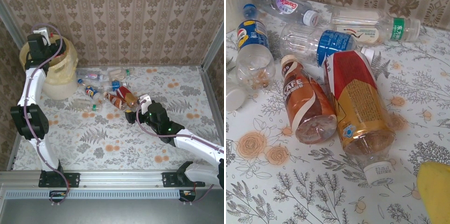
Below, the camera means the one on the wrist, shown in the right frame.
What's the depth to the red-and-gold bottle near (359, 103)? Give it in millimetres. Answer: Around 256 mm
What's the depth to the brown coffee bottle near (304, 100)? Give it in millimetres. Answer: Around 268 mm
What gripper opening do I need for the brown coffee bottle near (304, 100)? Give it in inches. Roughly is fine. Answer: Around 2 in
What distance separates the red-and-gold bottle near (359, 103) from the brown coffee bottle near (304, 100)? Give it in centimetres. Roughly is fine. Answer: Around 7 cm
